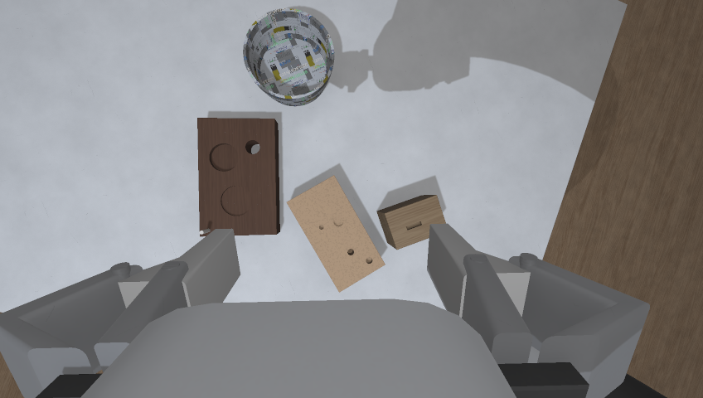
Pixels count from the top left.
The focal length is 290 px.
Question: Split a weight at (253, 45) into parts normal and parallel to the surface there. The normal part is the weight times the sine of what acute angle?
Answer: approx. 6°

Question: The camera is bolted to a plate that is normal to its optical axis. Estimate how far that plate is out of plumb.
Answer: approx. 85°

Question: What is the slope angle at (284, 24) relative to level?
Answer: approx. 82°

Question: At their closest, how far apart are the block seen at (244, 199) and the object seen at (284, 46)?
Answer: approx. 2.5 cm

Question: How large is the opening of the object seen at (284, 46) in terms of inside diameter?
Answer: approx. 11.1 cm

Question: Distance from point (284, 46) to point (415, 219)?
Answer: approx. 31.8 cm

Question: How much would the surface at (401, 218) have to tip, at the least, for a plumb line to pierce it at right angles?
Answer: approx. 0°

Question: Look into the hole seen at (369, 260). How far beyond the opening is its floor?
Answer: approx. 0.8 cm

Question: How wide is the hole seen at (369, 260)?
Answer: approx. 1.0 cm

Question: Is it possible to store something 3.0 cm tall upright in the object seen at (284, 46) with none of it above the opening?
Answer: yep

